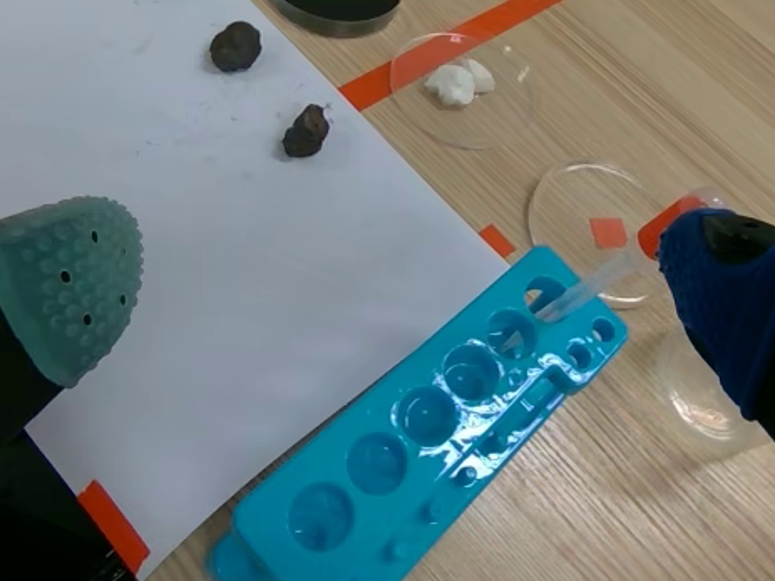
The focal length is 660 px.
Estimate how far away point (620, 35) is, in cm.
47.3
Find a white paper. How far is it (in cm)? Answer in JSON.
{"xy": [298, 275], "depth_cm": 30.4}
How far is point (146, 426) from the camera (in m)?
0.252
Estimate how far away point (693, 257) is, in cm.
10.5
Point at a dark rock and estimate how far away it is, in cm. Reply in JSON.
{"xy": [236, 46], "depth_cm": 34.6}
